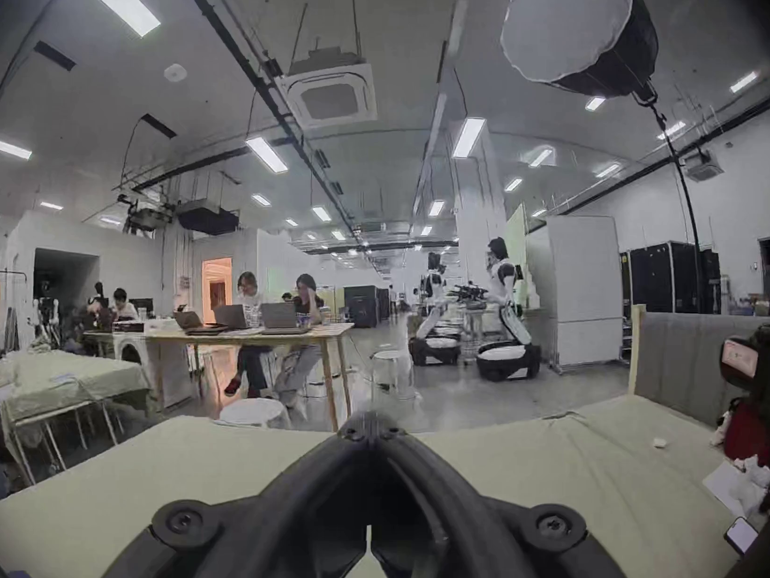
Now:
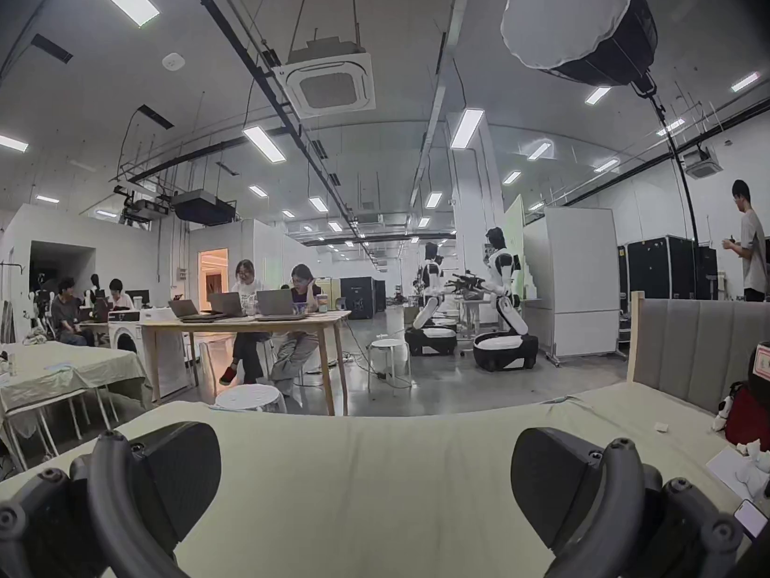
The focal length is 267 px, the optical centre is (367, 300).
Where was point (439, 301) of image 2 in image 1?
[442, 311]
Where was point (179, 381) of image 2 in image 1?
[183, 392]
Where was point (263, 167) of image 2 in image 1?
[266, 177]
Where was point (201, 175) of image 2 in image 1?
[205, 184]
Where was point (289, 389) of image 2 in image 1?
[293, 400]
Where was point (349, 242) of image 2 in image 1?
[352, 251]
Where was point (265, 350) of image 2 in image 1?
[269, 361]
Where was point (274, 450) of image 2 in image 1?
[279, 468]
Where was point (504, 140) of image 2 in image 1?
[506, 148]
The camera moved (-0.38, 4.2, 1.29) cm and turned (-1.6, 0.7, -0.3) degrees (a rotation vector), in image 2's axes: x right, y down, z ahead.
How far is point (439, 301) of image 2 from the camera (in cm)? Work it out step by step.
Same point in image 1: (442, 311)
Lens distortion: small
Without the rotation = (442, 311) rotated by (1.6, -0.7, 0.3) degrees = (438, 304)
Shift in y = 304 - 301 = 3 px, too small to triangulate
Depth by eye: about 360.1 cm
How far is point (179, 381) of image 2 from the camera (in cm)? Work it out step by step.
Same point in image 1: (183, 392)
Lens distortion: too large to triangulate
Depth by eye: about 216.3 cm
